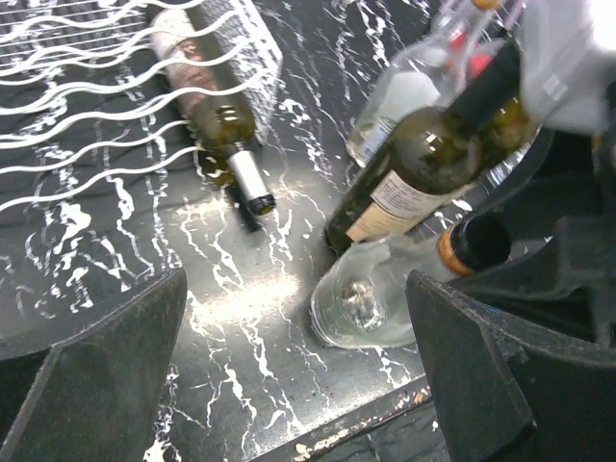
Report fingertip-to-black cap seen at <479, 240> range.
The gap is 0.106 m.
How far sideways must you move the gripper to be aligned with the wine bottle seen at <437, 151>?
Best guess: 0.101 m to the right.
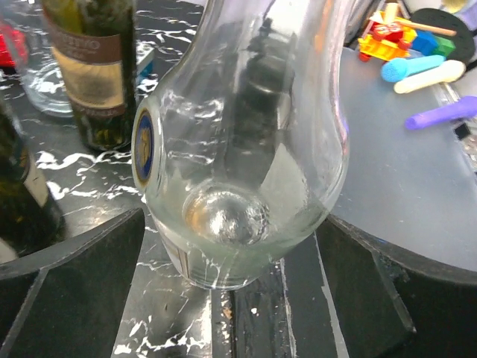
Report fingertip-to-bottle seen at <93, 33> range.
The gap is 0.195 m.
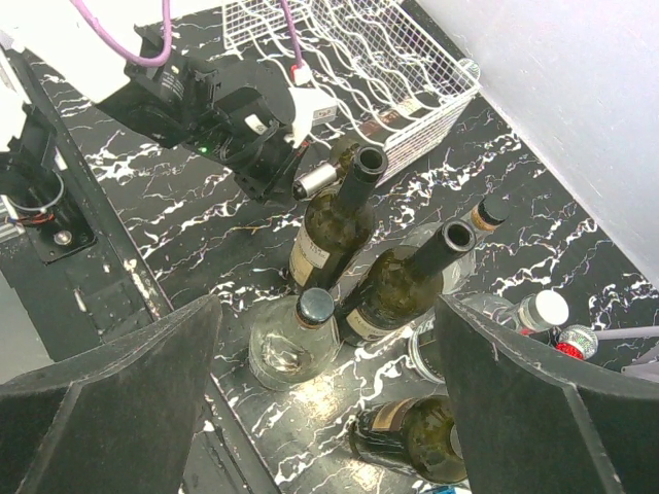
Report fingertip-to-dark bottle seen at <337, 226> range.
The gap is 0.243 m.
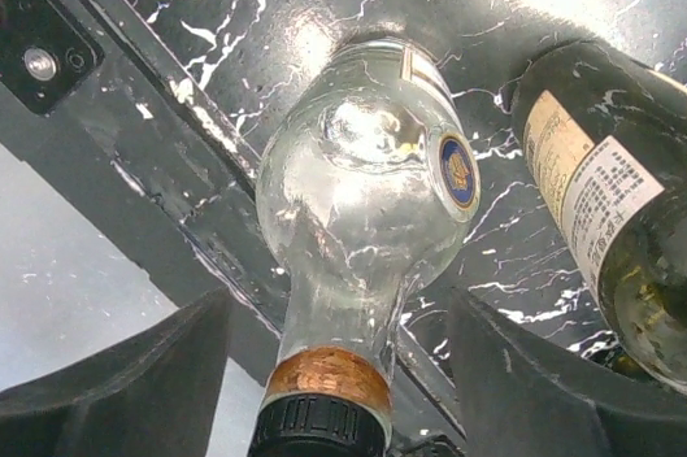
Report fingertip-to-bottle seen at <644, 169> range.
The gap is 0.103 m.
